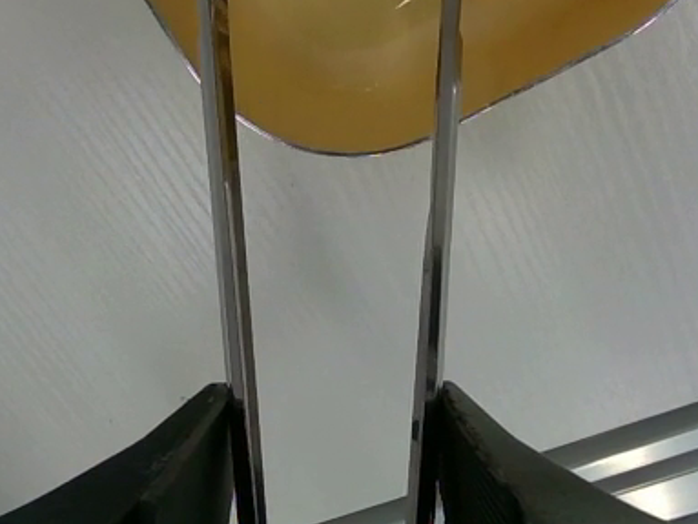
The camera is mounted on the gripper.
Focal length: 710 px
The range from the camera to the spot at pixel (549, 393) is 25.4 cm.
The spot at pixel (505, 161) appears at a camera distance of 22.2 cm.
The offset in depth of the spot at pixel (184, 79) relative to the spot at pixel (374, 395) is -4.1 cm.
